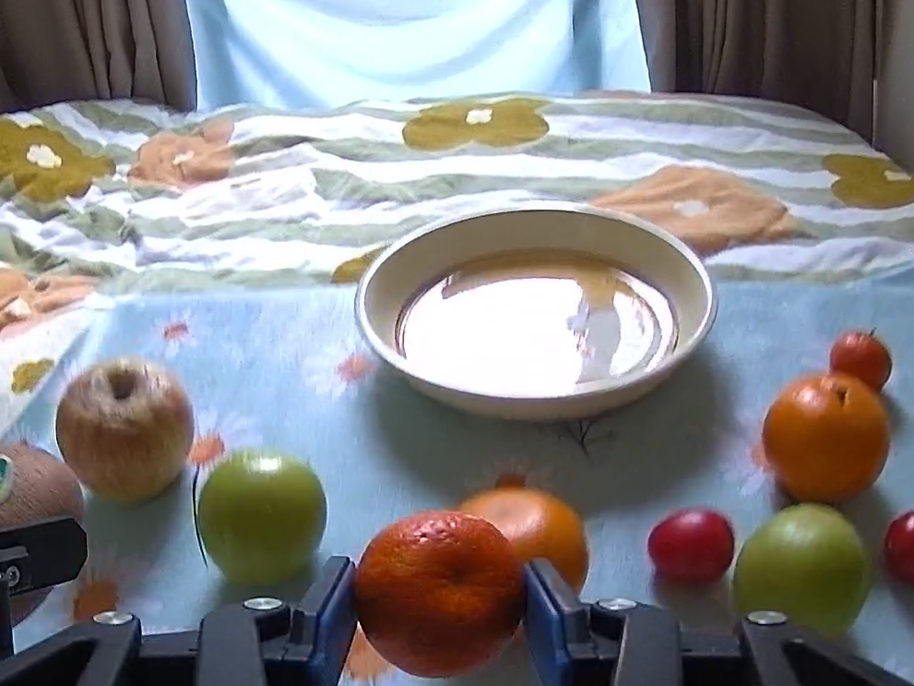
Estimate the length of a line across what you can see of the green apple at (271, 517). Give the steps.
Physical span ≈ 5.4 cm
Opposite edges: (195, 517), (326, 517)
Span in the image = 326 − 195 = 131 px
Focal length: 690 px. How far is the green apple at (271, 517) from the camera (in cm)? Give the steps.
Depth = focal length × physical span / span in the image = 690 × 5.4 / 131 = 28.4 cm
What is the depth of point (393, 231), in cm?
92.4
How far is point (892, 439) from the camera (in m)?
0.30
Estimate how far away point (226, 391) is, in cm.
39.0
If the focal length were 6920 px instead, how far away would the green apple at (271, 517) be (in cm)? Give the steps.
Depth = focal length × physical span / span in the image = 6920 × 5.4 / 131 = 285.3 cm
